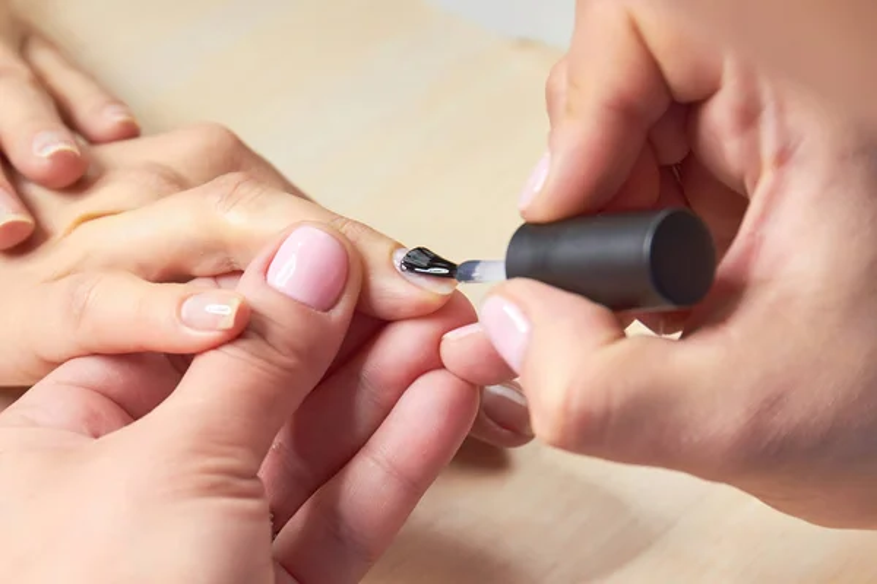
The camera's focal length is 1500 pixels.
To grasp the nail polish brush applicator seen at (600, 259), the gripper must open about 14 mm.
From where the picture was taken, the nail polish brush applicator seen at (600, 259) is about 237 mm away.
